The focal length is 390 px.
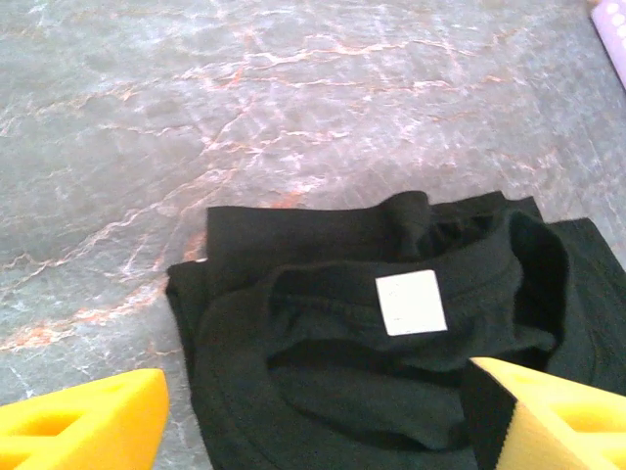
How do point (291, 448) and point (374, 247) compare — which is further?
point (374, 247)

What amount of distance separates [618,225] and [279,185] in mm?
325

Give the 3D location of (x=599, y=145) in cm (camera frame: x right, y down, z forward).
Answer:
(28.6, -8.9, 37.5)

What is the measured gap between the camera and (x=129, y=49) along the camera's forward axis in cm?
22.1

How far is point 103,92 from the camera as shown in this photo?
208 millimetres

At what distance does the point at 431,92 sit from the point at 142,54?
0.213m

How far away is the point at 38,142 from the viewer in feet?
0.620

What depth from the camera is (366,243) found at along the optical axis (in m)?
0.205

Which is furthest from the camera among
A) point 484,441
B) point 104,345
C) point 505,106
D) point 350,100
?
point 505,106

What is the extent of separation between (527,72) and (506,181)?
0.442ft

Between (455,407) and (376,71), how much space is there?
0.766ft

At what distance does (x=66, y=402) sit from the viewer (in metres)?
0.070

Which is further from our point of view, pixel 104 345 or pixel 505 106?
pixel 505 106

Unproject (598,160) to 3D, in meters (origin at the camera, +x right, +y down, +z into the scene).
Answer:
(0.279, -0.073, 0.367)

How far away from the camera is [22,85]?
19.4 centimetres

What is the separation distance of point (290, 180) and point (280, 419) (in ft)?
0.446

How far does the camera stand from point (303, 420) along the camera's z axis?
0.503ft

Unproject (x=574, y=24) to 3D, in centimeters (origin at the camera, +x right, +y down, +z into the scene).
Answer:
(29.7, -23.5, 42.5)

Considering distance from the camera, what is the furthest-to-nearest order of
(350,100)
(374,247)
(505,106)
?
(505,106) → (350,100) → (374,247)

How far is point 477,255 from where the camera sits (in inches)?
6.80

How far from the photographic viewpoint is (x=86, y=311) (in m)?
0.176

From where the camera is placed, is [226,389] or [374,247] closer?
[226,389]

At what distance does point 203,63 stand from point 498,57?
27.5 centimetres
